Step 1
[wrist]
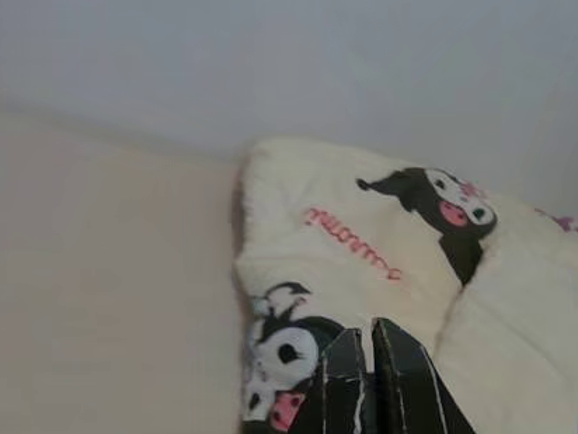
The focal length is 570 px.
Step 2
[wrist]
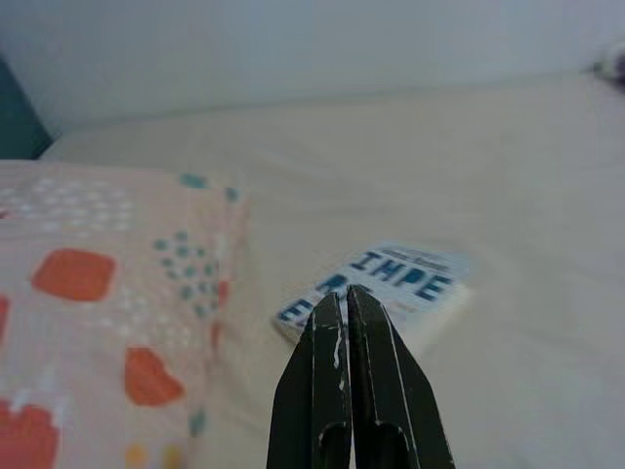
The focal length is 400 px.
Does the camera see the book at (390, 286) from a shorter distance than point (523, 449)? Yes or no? no
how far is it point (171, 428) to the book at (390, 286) about 27.3cm
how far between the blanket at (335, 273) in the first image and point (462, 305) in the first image about 14.8cm
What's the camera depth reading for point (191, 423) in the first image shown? about 47.2cm
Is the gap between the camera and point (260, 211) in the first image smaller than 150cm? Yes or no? yes
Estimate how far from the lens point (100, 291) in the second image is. about 32.1cm
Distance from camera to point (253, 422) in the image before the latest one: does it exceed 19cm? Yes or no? yes
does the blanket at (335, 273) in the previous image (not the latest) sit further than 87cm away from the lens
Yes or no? no
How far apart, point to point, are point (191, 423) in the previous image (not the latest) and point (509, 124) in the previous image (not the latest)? about 64.0cm
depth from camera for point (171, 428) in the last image about 28.5cm
